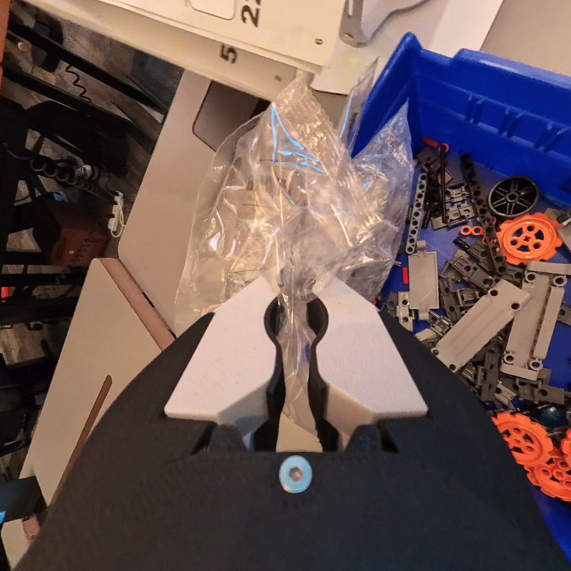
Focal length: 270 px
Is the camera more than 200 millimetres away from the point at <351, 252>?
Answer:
No.
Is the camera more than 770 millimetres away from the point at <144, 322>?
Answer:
No.
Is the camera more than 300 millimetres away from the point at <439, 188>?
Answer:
No.
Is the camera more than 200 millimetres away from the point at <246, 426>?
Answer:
No.
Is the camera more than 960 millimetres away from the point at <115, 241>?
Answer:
Yes.
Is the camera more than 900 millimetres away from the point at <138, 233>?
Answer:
No.
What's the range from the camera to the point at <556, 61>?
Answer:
192 millimetres.
